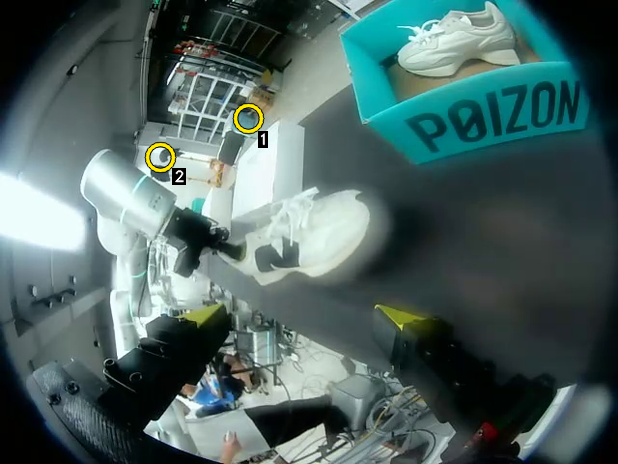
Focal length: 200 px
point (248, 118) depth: 3.331 metres
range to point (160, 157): 3.720 metres
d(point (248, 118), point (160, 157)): 2.395 metres
